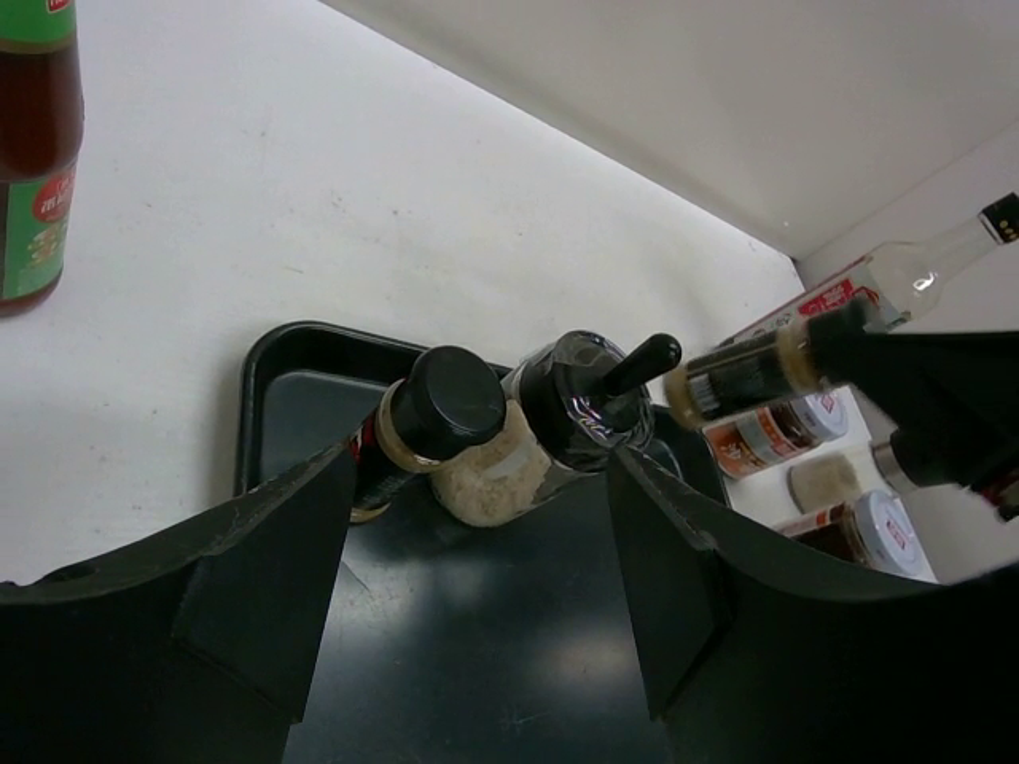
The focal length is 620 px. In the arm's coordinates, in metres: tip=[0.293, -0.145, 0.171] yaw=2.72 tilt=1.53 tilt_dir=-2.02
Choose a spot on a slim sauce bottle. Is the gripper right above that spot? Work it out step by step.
Slim sauce bottle: pixel (40, 80)
Spot straight below the gripper: (260, 618)
Error right in the picture ≈ -0.127 m
Error up in the picture ≈ 0.099 m
Picture right, in the arm's axes = (cos(yaw), sin(yaw)) = (cos(2.72), sin(2.72)) = (-0.912, 0.409)
Picture up, in the arm's axes = (-sin(yaw), cos(yaw)) = (-0.409, -0.912)
Move = error right * picture right + error up * picture up = -0.127 * (-0.912, 0.409) + 0.099 * (-0.409, -0.912) = (0.075, -0.142) m
New position = tip + move = (0.293, -0.145) + (0.075, -0.142) = (0.368, -0.287) m
Distance to move = sqrt(0.075^2 + (-0.142)^2) = 0.161 m
Lined up (within 0.02 m)? 0.161 >= 0.02, so no
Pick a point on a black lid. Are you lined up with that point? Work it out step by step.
Black lid: pixel (448, 406)
Spot straight below the gripper: (260, 618)
Error right in the picture ≈ 0.020 m
Error up in the picture ≈ 0.053 m
Picture right, in the arm's axes = (cos(yaw), sin(yaw)) = (cos(2.72), sin(2.72)) = (-0.912, 0.409)
Picture up, in the arm's axes = (-sin(yaw), cos(yaw)) = (-0.409, -0.912)
Move = error right * picture right + error up * picture up = 0.020 * (-0.912, 0.409) + 0.053 * (-0.409, -0.912) = (-0.040, -0.040) m
New position = tip + move = (0.293, -0.145) + (-0.040, -0.040) = (0.253, -0.185) m
Distance to move = sqrt((-0.040)^2 + (-0.040)^2) = 0.057 m
Lined up (within 0.02 m)? 0.057 >= 0.02, so no
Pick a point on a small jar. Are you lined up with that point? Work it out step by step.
Small jar: pixel (761, 438)
Spot straight below the gripper: (260, 618)
Error right in the picture ≈ 0.321 m
Error up in the picture ≈ 0.175 m
Picture right, in the arm's axes = (cos(yaw), sin(yaw)) = (cos(2.72), sin(2.72)) = (-0.912, 0.409)
Picture up, in the arm's axes = (-sin(yaw), cos(yaw)) = (-0.409, -0.912)
Move = error right * picture right + error up * picture up = 0.321 * (-0.912, 0.409) + 0.175 * (-0.409, -0.912) = (-0.364, -0.028) m
New position = tip + move = (0.293, -0.145) + (-0.364, -0.028) = (-0.071, -0.173) m
Distance to move = sqrt((-0.364)^2 + (-0.028)^2) = 0.365 m
Lined up (within 0.02 m)? 0.365 >= 0.02, so no
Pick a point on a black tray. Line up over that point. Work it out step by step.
Black tray: pixel (480, 645)
Spot straight below the gripper: (260, 618)
Error right in the picture ≈ 0.108 m
Error up in the picture ≈ 0.006 m (measured in the arm's xy plane; from this camera angle, the point appears below the landing spot)
Picture right, in the arm's axes = (cos(yaw), sin(yaw)) = (cos(2.72), sin(2.72)) = (-0.912, 0.409)
Picture up, in the arm's axes = (-sin(yaw), cos(yaw)) = (-0.409, -0.912)
Move = error right * picture right + error up * picture up = 0.108 * (-0.912, 0.409) + 0.006 * (-0.409, -0.912) = (-0.101, 0.039) m
New position = tip + move = (0.293, -0.145) + (-0.101, 0.039) = (0.192, -0.106) m
Distance to move = sqrt((-0.101)^2 + 0.039^2) = 0.108 m
Lined up to begin with (within 0.02 m)? 0.108 >= 0.02, so no
